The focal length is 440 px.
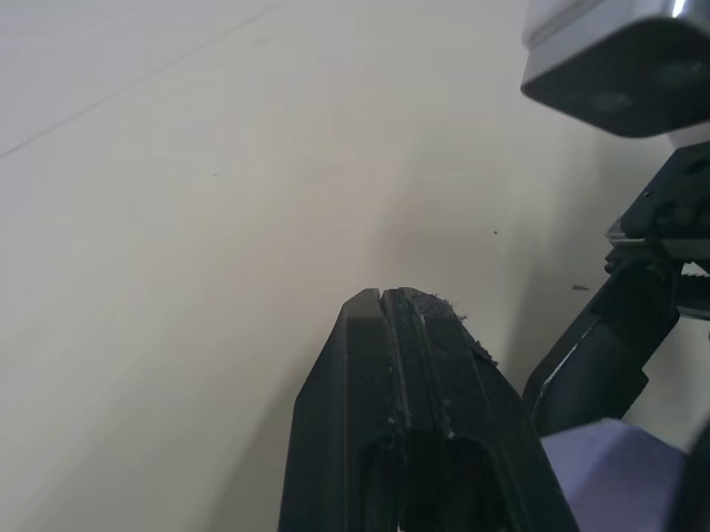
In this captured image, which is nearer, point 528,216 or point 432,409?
point 432,409

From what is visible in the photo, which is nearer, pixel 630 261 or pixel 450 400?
pixel 450 400

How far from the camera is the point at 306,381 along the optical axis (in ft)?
0.23

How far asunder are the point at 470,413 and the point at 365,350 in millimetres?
17

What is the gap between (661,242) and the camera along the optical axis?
0.388ft

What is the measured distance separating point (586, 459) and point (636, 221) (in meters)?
0.08

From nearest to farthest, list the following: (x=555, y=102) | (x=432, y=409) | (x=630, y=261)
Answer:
(x=432, y=409)
(x=555, y=102)
(x=630, y=261)

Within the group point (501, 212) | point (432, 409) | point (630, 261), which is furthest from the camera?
point (501, 212)

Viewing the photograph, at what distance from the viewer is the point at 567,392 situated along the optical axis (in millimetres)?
101

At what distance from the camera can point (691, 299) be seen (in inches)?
4.64

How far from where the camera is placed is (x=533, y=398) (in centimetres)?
10.5

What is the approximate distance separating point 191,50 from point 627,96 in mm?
230

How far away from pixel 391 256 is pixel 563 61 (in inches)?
3.47

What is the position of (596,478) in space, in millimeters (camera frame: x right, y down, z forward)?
(41, 36, 73)

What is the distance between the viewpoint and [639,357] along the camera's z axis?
10.8cm

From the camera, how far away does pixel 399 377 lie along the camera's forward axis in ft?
0.21

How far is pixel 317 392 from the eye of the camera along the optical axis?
0.214ft

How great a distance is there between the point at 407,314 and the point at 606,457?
44 millimetres

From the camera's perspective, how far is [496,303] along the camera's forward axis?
14.8cm

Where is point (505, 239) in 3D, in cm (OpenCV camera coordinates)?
(5.8, -1.0, 16.9)

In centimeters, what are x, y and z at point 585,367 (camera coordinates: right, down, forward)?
(5.5, 2.4, 10.3)

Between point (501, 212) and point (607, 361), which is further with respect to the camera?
point (501, 212)
